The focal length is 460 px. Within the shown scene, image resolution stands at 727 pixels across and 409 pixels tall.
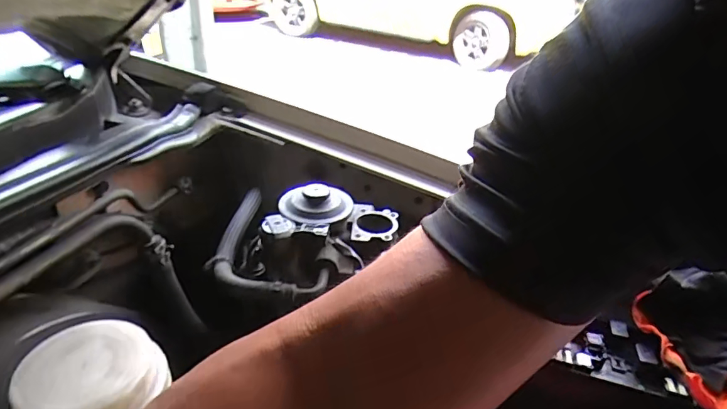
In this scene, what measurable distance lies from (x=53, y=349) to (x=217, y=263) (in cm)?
12.8

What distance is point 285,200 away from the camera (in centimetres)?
40.6

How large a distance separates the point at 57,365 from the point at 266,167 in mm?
284

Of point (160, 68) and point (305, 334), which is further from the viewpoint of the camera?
point (160, 68)

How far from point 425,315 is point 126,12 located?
376 millimetres

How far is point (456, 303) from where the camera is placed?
0.19m

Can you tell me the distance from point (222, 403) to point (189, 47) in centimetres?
143.6

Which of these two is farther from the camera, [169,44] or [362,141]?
[169,44]

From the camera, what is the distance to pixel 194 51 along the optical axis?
146.7 centimetres

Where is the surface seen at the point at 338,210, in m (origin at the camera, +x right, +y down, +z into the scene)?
(-0.022, 0.005, 0.397)

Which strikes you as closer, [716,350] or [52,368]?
[52,368]

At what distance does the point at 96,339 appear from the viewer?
275 mm

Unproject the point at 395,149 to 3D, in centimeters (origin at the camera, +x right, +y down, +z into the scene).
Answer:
(3.4, -5.7, 47.6)

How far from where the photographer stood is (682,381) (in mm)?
378

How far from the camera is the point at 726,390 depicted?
14.56 inches

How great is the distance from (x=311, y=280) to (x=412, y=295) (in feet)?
0.69

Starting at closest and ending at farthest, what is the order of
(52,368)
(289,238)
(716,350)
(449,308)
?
1. (449,308)
2. (52,368)
3. (289,238)
4. (716,350)

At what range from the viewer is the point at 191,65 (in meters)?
1.56

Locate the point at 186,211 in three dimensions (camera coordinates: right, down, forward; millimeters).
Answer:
(-197, 7, 507)

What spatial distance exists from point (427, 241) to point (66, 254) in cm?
26.7

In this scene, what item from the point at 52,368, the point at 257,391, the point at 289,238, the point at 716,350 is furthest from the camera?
the point at 716,350

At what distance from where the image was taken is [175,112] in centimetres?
47.9

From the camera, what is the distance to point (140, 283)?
45.3 cm
